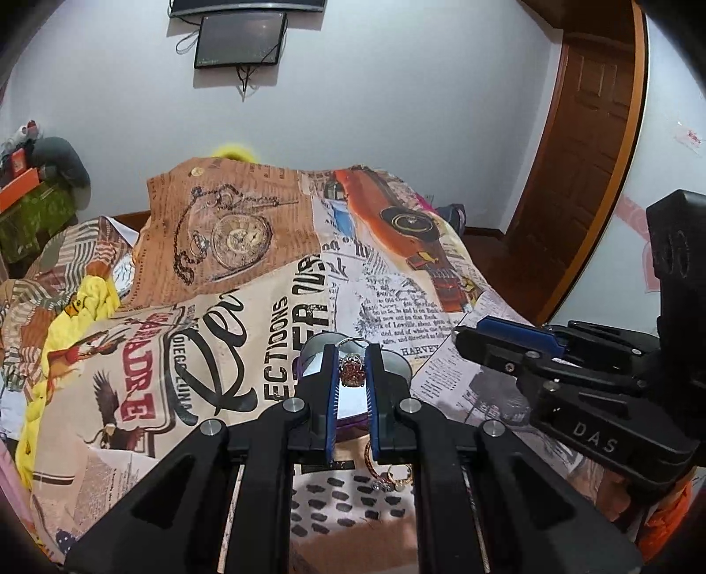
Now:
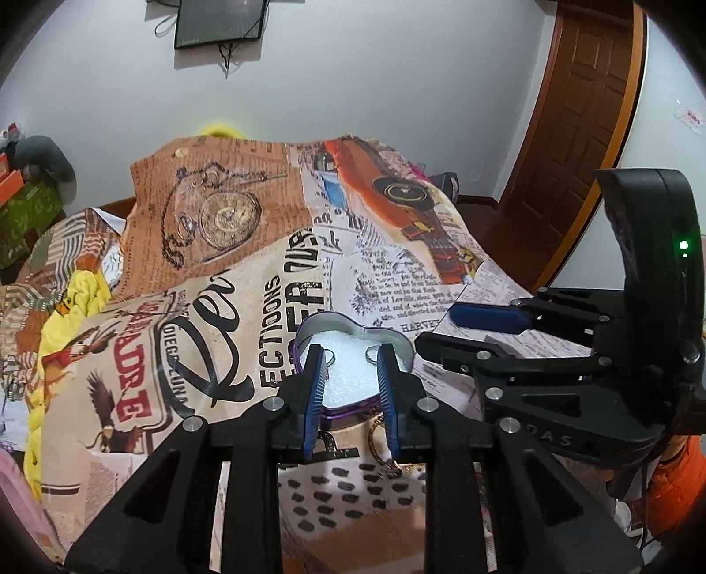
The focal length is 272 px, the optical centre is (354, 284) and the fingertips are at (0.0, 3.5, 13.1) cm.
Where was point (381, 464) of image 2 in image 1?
[376, 477]
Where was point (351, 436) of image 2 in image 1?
[348, 450]
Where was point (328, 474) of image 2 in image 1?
[324, 484]
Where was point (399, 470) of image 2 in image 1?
[392, 483]
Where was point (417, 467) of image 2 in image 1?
[410, 482]
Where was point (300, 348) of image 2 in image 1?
[304, 365]
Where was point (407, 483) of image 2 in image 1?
[399, 496]
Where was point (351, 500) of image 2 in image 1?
[345, 510]
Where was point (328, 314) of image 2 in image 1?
[332, 334]
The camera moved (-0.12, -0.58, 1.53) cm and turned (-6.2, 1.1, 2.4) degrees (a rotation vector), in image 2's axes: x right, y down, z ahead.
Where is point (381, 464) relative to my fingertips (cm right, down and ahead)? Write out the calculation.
In image 1: (376, 477)
Lens distortion: too large to triangulate
Depth by eye ≈ 16.5 cm
Right of the camera ≈ 2.0 cm
Down from the camera ≈ 13.0 cm
Offset = (right, down, depth) − fingertips = (2.0, 13.0, 16.5) − (0.0, 3.5, 13.1) = (2.0, 9.5, 3.4) cm
Between the fingers? no
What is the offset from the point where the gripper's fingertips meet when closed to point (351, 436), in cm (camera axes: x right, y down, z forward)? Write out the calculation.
In image 1: (348, 450)
Lens distortion: too large to triangulate
Depth by eye ≈ 18.0 cm
Right of the camera ≈ -0.2 cm
Down from the camera ≈ 11.3 cm
Offset = (right, down, depth) − fingertips = (-0.2, 11.3, 18.0) − (0.0, 3.5, 13.1) = (-0.2, 7.8, 4.9) cm
Between the fingers? no
